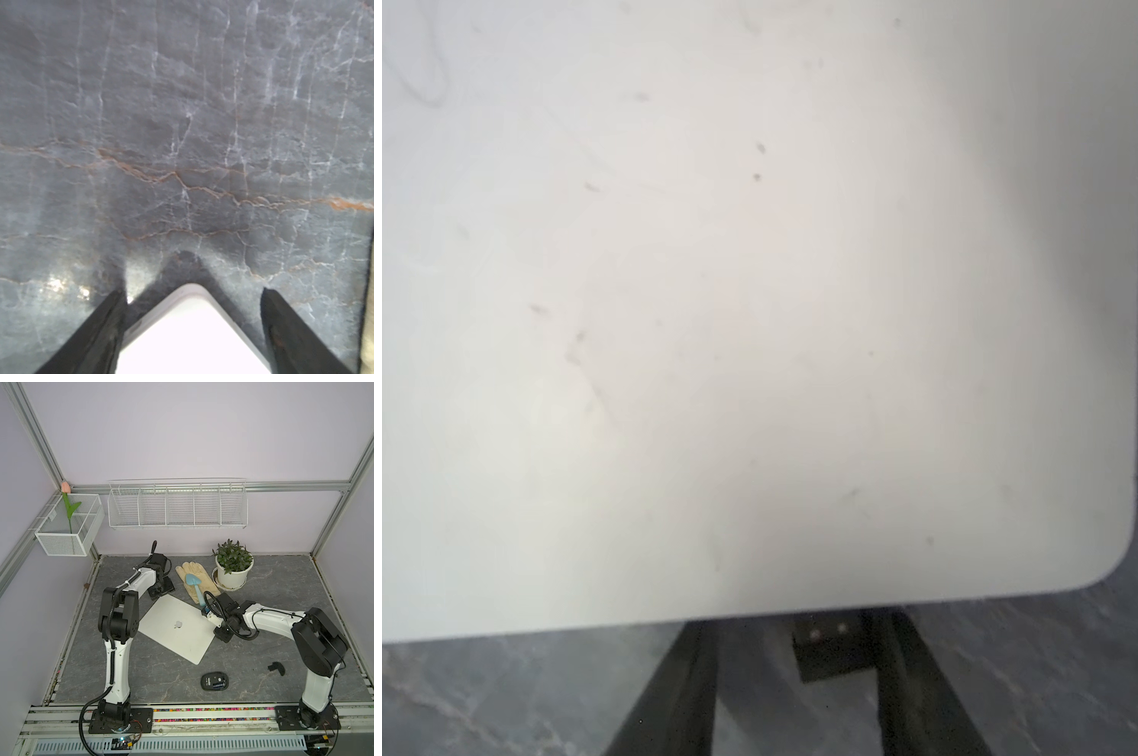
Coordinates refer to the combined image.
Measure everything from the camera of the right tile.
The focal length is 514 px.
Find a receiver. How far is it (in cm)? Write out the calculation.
Pixel: (828, 652)
Opposite edges: (794, 652), (872, 635)
Span in the image = √((872 − 794)² + (652 − 635)²) = 80 px
True span ≈ 1.4 cm
Distance = focal length × true span / span in the image = 514 × 1.4 / 80 = 9.0 cm
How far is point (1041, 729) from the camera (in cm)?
9.9
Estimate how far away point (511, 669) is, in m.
0.10
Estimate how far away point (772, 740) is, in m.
0.10
